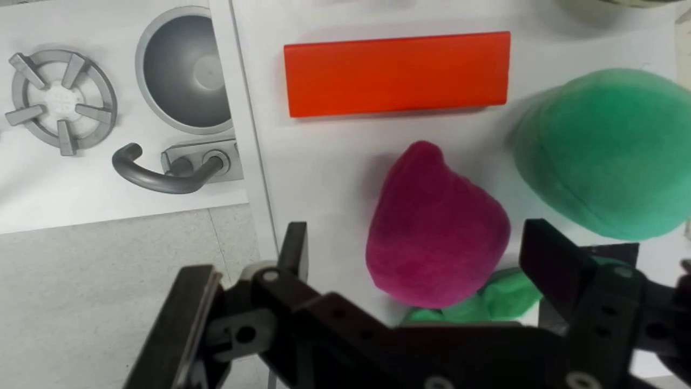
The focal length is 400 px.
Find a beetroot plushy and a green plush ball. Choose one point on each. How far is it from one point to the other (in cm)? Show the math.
Beetroot plushy: at (437, 232), depth ≈ 15.5 cm
Green plush ball: at (610, 156), depth ≈ 13.4 cm
Gap in the image plane ≈ 6.1 cm
Depth gap = 15.5 - 13.4 = 2.1 cm
Total distance = √(gap in the image plane² + depth gap²) = √(6.1² + 2.1²) = 6.5 cm
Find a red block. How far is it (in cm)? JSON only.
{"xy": [397, 74], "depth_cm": 16.4}
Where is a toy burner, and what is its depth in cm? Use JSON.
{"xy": [61, 102], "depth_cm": 52.5}
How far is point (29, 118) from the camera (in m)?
0.52
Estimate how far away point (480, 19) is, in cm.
17.2
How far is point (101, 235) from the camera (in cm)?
107.3
